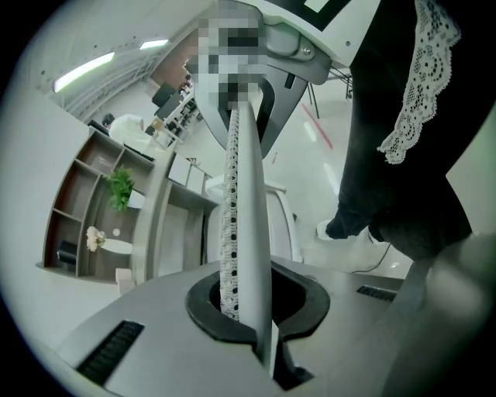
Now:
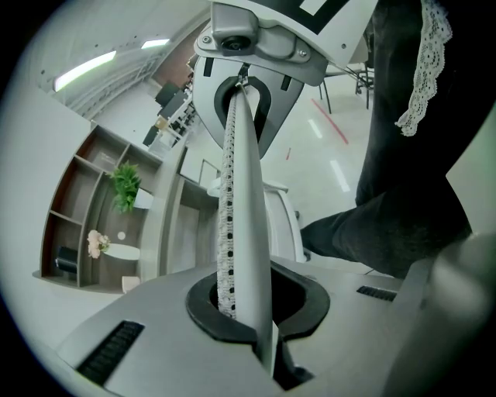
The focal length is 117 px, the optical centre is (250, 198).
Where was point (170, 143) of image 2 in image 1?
[166, 144]
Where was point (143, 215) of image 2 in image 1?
[136, 214]
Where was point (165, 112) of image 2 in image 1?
[161, 113]
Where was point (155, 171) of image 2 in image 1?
[147, 174]
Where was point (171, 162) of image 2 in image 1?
[161, 166]
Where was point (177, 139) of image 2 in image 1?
[173, 139]
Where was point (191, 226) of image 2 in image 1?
[180, 224]
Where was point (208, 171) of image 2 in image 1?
[195, 175]
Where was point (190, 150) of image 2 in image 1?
[178, 155]
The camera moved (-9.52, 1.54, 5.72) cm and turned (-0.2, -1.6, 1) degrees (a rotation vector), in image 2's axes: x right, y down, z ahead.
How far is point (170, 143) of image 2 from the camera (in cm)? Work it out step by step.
Match in image 1: (166, 144)
Lens distortion: too large to triangulate
Depth ≈ 314.4 cm
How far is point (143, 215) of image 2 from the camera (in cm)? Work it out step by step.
Match in image 1: (136, 214)
Lens distortion: too large to triangulate
Depth ≈ 59.1 cm
